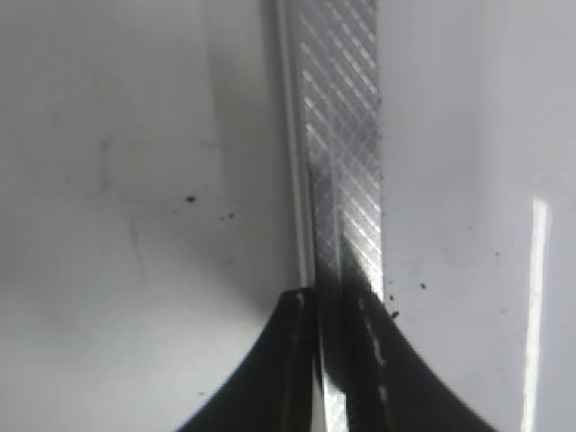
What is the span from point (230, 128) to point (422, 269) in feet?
0.178

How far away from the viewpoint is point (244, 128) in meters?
0.110

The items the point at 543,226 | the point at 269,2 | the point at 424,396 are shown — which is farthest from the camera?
the point at 543,226

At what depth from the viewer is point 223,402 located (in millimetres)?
80

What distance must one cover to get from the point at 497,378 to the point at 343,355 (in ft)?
0.163

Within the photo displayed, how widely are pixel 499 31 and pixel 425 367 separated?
0.228ft

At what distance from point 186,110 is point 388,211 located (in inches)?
1.85

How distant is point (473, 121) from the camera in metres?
0.119

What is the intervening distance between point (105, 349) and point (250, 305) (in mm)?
31

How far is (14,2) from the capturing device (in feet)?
0.314

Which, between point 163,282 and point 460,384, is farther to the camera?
point 460,384

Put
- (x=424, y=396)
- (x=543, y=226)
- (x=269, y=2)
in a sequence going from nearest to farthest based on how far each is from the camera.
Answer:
(x=424, y=396), (x=269, y=2), (x=543, y=226)

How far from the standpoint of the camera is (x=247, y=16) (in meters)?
0.104

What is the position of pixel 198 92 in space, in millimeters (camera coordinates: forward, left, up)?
(106, 17, 23)

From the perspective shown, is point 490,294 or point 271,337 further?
point 490,294

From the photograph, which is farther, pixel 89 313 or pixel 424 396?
pixel 89 313

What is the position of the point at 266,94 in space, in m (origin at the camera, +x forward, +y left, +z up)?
(0.109, 0.004, 0.024)

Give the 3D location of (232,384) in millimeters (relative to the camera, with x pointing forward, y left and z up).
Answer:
(84, 8, -24)

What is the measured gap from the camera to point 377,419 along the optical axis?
0.247 feet

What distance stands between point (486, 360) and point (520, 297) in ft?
0.059

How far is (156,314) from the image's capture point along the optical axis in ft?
0.393

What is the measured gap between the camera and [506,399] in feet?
0.480

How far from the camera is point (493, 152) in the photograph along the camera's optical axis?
0.122 meters
